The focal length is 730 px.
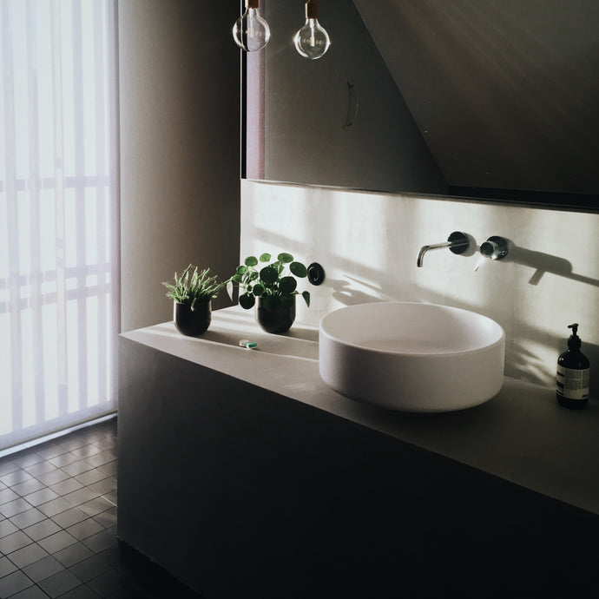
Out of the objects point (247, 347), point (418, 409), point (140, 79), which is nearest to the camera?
point (418, 409)

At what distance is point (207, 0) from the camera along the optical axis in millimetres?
3410

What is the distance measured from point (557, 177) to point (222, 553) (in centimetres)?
144

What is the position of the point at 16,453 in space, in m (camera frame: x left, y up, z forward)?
(1.22, -0.66, 3.14)

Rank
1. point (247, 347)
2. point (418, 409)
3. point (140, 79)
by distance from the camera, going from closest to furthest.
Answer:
point (418, 409) → point (247, 347) → point (140, 79)

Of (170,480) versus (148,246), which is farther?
(148,246)

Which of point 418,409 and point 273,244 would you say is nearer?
point 418,409

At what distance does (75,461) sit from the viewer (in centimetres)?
310

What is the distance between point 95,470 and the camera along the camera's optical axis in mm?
3023

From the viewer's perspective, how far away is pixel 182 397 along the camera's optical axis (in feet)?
7.29

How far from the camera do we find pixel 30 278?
3.09 metres

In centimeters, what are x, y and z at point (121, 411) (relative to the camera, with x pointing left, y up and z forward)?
(60, -38, 246)

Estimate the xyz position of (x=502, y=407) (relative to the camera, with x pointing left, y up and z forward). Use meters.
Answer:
(-0.51, -0.27, 1.83)

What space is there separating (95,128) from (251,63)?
0.97m

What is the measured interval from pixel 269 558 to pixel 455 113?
4.42ft

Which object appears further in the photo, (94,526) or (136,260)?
(136,260)

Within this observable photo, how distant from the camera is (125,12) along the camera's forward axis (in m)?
3.24

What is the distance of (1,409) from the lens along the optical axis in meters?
3.10

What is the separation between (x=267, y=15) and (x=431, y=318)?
1.23 meters

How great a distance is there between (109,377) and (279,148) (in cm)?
156

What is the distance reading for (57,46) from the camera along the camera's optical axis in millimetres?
3014

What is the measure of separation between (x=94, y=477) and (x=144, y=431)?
735 millimetres

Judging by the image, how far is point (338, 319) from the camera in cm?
204
